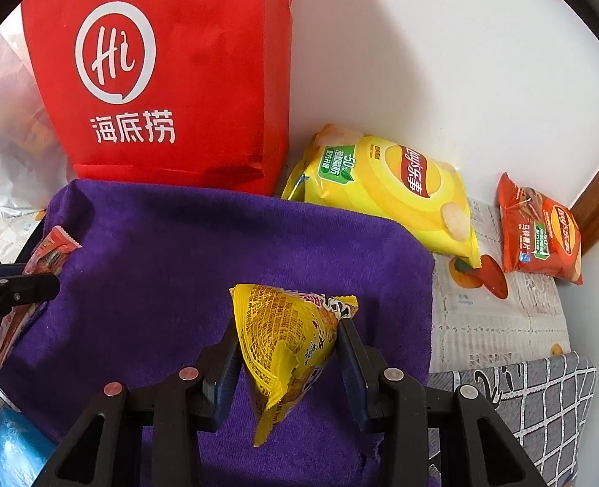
camera-to-spot at pixel column 170, row 84 distance (cm)	12.7
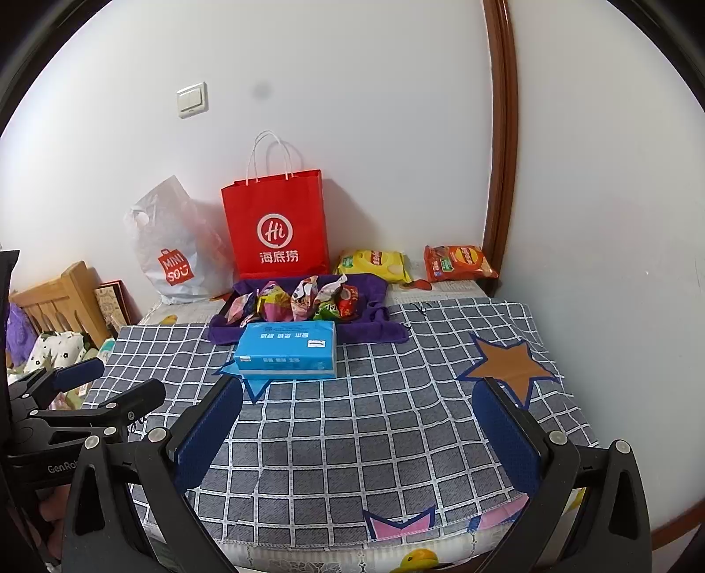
camera-to-spot at pixel column 148, row 277 distance (cm)	57.2
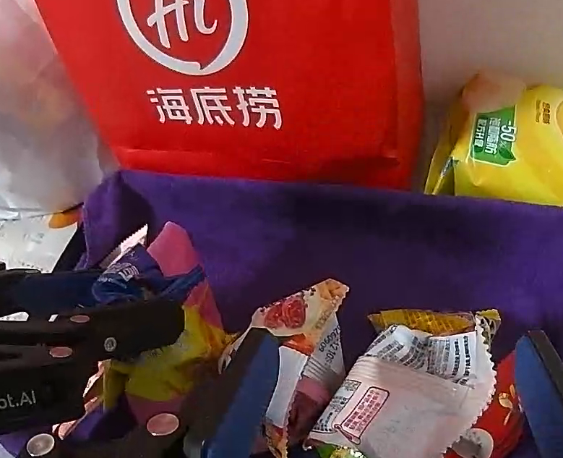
camera-to-spot at pixel column 535, row 363 distance (cm)	8.7
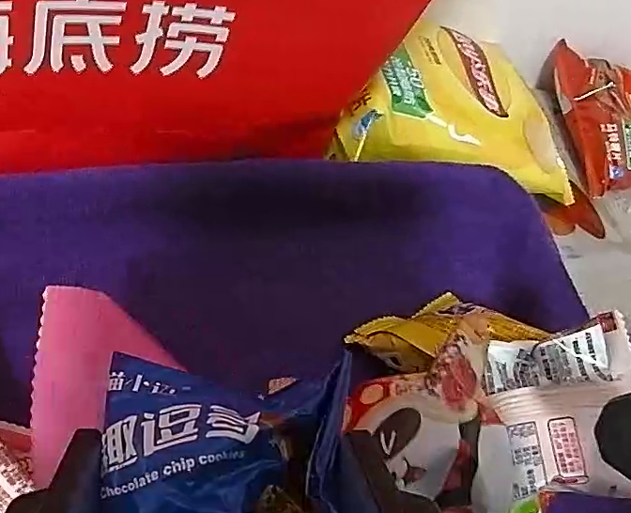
camera-to-spot at pixel column 524, row 225 distance (cm)	28.8
